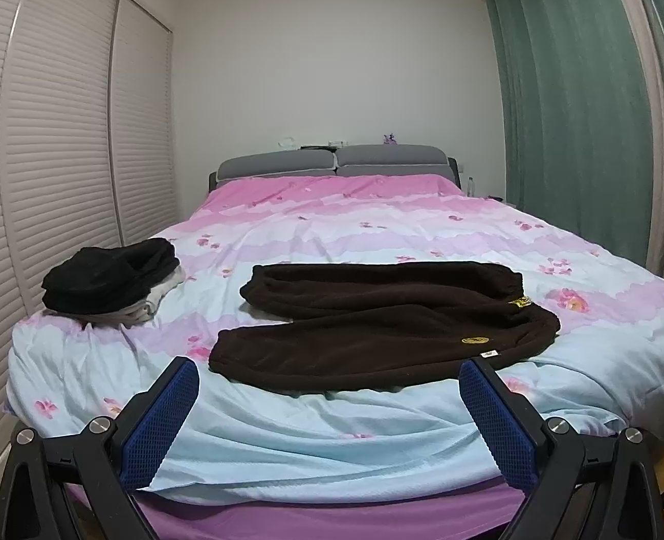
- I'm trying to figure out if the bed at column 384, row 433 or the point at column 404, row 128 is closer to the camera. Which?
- the bed at column 384, row 433
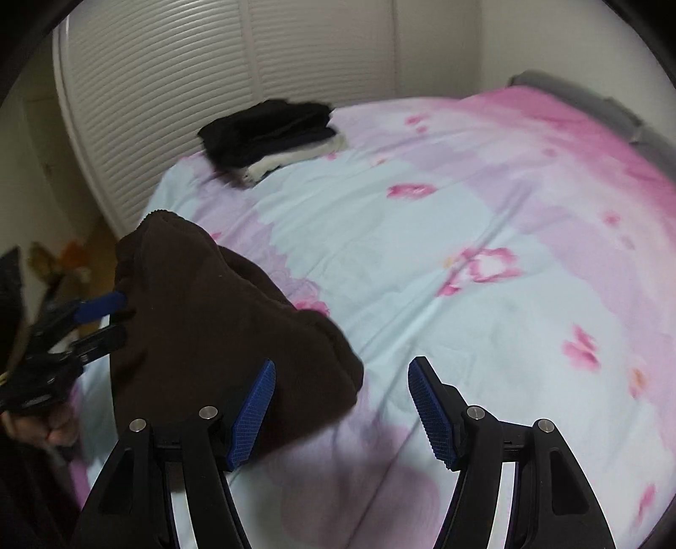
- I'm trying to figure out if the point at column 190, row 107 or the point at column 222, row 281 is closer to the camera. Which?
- the point at column 222, row 281
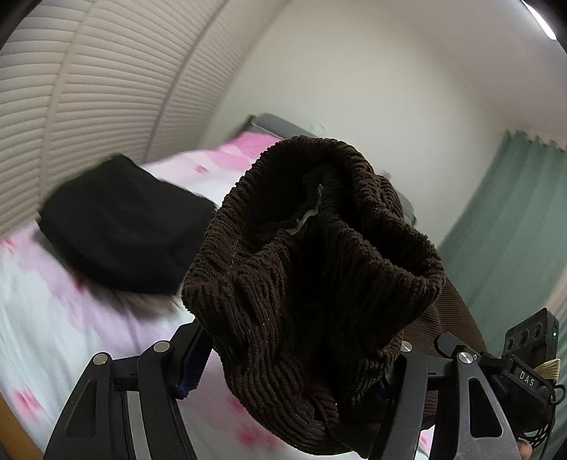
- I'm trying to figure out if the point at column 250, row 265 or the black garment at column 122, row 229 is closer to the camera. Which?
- the point at column 250, row 265
